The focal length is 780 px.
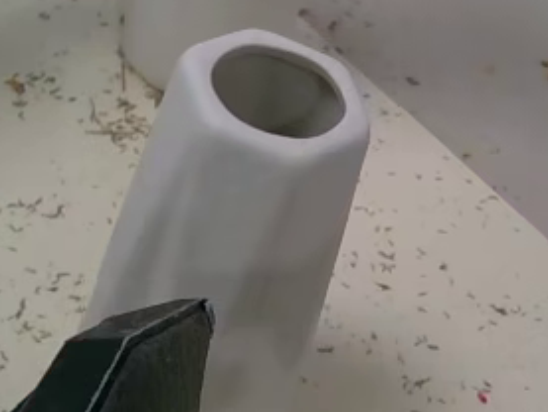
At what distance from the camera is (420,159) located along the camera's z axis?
15.52 inches

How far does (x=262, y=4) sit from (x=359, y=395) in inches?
6.54

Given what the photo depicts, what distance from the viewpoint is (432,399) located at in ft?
0.98

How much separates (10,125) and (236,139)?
20.6cm

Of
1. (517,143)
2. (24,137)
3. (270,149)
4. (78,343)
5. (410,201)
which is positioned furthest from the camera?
(517,143)

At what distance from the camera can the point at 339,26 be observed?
1.483 ft

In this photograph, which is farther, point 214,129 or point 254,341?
point 254,341

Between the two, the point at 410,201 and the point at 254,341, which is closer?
the point at 254,341

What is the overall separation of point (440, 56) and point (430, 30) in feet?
0.08

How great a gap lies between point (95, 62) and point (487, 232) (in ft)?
0.66

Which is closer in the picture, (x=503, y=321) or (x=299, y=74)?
(x=299, y=74)

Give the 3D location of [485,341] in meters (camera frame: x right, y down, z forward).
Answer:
(0.091, 0.058, 0.325)

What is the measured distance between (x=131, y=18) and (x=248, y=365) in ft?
0.70

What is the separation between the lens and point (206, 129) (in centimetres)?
15.9

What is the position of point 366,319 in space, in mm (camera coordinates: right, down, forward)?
(38, 47, 317)

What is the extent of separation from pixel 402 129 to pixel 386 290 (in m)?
0.11

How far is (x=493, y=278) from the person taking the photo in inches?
13.85

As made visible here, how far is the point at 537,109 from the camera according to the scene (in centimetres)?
45.4

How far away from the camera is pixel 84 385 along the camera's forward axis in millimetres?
73

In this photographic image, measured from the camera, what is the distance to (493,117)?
1.432ft

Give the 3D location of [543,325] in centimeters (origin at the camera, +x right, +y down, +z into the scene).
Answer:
(12.2, 5.4, 34.0)

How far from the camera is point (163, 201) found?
0.577ft

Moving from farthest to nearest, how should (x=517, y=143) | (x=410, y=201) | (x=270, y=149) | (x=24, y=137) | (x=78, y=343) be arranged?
(x=517, y=143)
(x=410, y=201)
(x=24, y=137)
(x=270, y=149)
(x=78, y=343)
